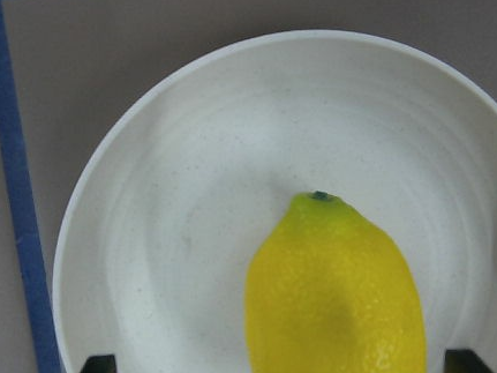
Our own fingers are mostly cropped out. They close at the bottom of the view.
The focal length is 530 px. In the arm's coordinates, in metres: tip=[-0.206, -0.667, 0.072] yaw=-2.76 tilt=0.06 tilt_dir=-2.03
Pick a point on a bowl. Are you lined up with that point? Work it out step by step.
Bowl: pixel (359, 118)
Where the gripper would land: (274, 351)
Error right in the picture ≈ 0.040 m
Error up in the picture ≈ 0.076 m
Picture right, in the arm's axes = (cos(yaw), sin(yaw)) = (cos(-2.76), sin(-2.76)) = (-0.928, -0.372)
Picture up, in the arm's axes = (-sin(yaw), cos(yaw)) = (0.372, -0.928)
Move = error right × picture right + error up × picture up = 0.040 × (-0.928, -0.372) + 0.076 × (0.372, -0.928) = (-0.009, -0.085) m
Target = tip + move = (-0.206, -0.667) + (-0.009, -0.085) = (-0.215, -0.752) m
Length of the move = √((-0.009)² + (-0.085)²) = 0.085 m
Lined up (within 0.02 m)? 0.085 ≥ 0.02, so no
